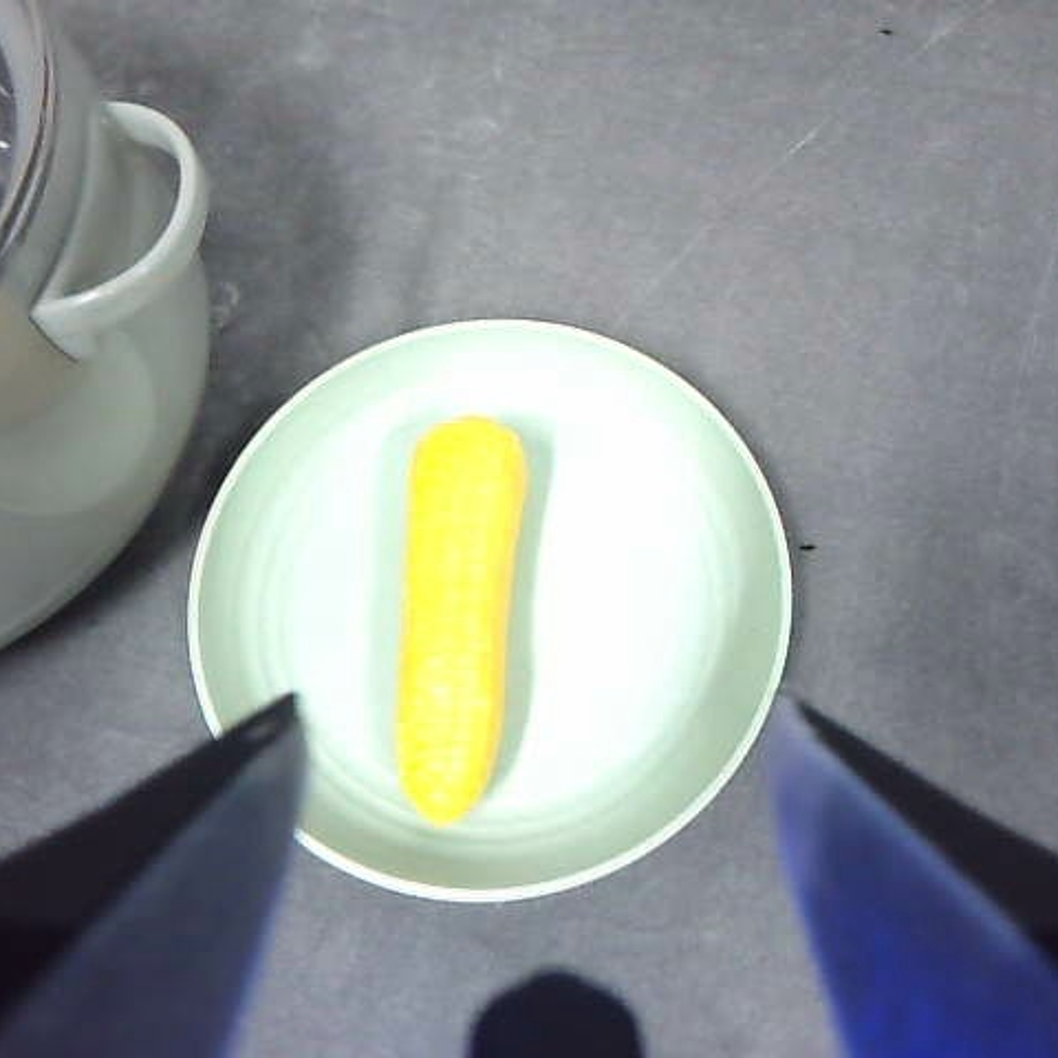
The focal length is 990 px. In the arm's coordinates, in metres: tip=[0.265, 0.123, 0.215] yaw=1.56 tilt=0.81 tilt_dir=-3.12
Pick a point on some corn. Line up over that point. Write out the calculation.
Corn: pixel (470, 461)
Spot straight below the gripper: (552, 872)
Offset right in the picture ≈ -0.027 m
Offset up in the picture ≈ 0.126 m
Picture right, in the arm's axes = (cos(yaw), sin(yaw)) = (cos(1.56), sin(1.56)) = (0.011, 1.000)
Picture up, in the arm's axes = (-sin(yaw), cos(yaw)) = (-1.000, 0.011)
Move = offset right · picture right + offset up · picture up = -0.027 · (0.011, 1.000) + 0.126 · (-1.000, 0.011) = (-0.126, -0.026) m
New position = tip + move = (0.265, 0.123) + (-0.126, -0.026) = (0.139, 0.097) m
Distance to move = √((-0.126)² + (-0.026)²) = 0.129 m
Lined up before the move (within 0.02 m)? 0.129 ≥ 0.02, so no
